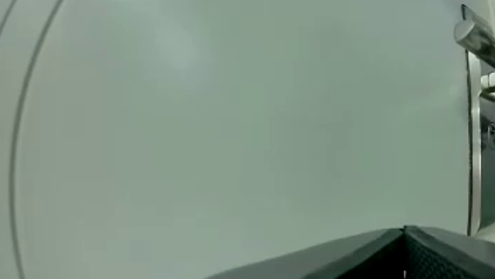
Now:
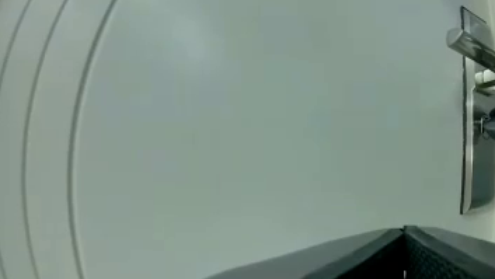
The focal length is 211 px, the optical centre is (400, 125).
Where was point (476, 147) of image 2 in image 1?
[483, 158]
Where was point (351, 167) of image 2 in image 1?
[345, 185]
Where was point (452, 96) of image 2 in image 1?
[455, 101]
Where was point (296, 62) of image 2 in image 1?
[278, 57]
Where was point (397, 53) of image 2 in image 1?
[397, 51]
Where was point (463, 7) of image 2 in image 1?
[464, 5]
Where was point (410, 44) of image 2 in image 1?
[410, 41]
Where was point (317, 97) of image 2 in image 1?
[303, 100]
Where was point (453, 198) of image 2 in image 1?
[461, 215]
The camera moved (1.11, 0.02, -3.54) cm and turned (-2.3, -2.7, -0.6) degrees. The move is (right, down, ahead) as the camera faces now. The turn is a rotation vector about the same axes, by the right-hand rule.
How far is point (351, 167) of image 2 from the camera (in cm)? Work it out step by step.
Same point in image 1: (345, 185)
Lens distortion: small
With the camera's turn undone = (345, 185) rotated by (2.3, 2.7, 0.6) degrees = (355, 175)
Parallax in y = 175 - 167 = 8 px, too small to triangulate
Depth ≈ 20.2 cm
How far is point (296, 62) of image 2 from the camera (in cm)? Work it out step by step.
Same point in image 1: (278, 57)
Lens distortion: too large to triangulate
Depth ≈ 18.3 cm
